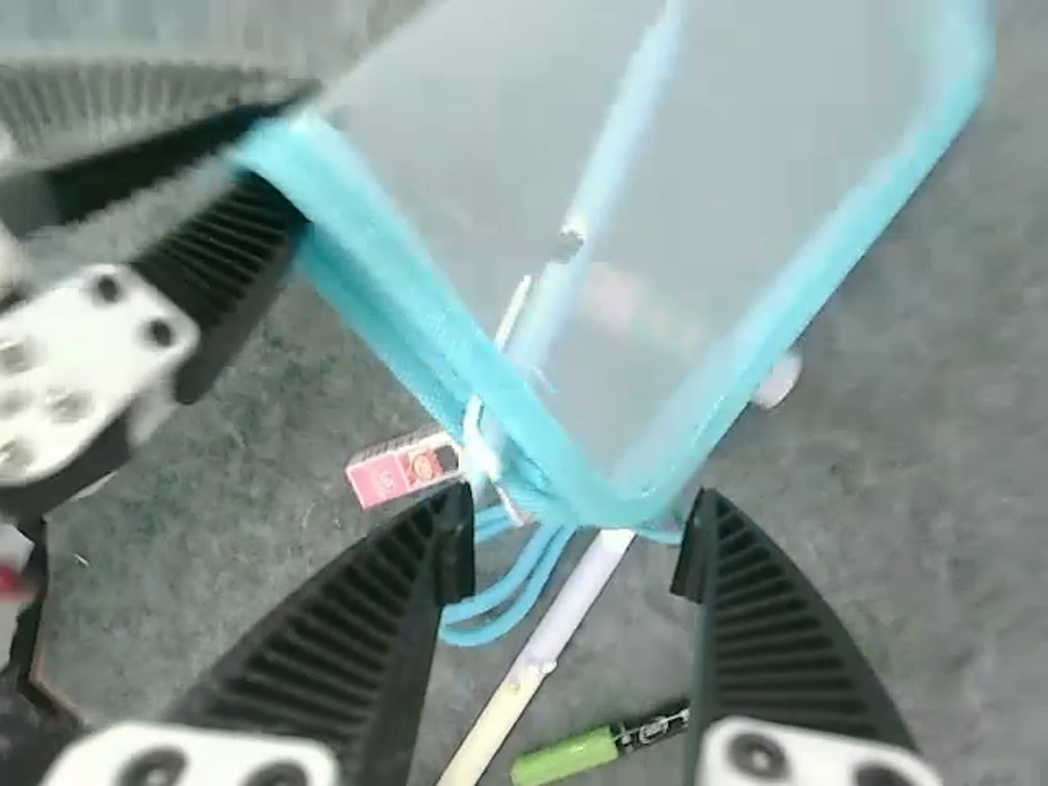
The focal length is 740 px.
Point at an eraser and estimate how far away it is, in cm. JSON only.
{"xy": [395, 470], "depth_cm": 24.9}
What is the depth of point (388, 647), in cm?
9.3
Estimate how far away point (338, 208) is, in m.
0.146
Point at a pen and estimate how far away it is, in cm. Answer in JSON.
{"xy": [598, 750], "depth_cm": 27.5}
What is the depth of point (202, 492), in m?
0.262
